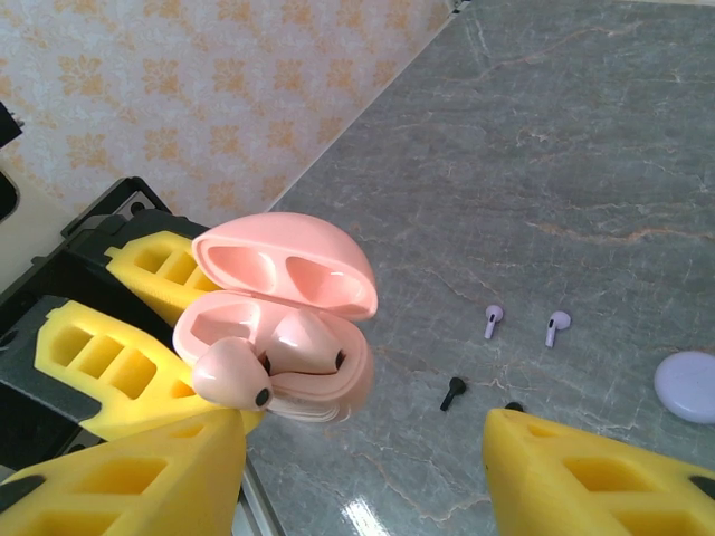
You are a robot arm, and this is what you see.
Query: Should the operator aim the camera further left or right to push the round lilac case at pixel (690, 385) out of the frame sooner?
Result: left
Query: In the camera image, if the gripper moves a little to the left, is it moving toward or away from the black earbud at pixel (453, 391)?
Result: away from
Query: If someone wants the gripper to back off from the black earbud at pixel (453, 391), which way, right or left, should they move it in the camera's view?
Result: left
